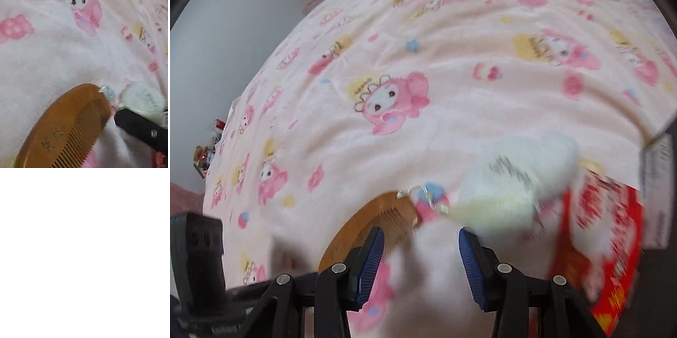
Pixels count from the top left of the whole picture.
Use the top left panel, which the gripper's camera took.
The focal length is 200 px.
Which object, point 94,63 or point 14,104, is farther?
point 94,63

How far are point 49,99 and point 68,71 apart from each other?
0.113 feet

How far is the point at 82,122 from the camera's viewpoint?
0.159m

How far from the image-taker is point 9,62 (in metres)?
0.118

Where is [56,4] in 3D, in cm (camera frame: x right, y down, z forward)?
(-2.1, -7.3, 16.8)

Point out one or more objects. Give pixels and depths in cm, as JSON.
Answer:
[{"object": "white fluffy round charm", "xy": [141, 99], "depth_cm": 22.6}, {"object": "wooden comb", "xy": [61, 140], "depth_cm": 13.5}]

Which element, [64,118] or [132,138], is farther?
[132,138]

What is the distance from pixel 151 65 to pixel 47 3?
241 millimetres

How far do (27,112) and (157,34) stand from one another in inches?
16.57

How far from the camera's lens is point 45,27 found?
0.492 feet

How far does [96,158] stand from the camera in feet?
0.538

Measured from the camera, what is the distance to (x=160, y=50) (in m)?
0.436

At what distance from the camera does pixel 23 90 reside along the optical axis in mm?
121

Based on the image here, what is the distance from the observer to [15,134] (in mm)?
108

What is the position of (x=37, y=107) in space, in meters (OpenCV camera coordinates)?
(-0.031, 0.015, 0.127)

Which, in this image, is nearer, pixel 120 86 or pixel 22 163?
pixel 22 163

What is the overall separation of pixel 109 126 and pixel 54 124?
0.252 ft

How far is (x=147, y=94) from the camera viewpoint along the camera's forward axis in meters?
0.236
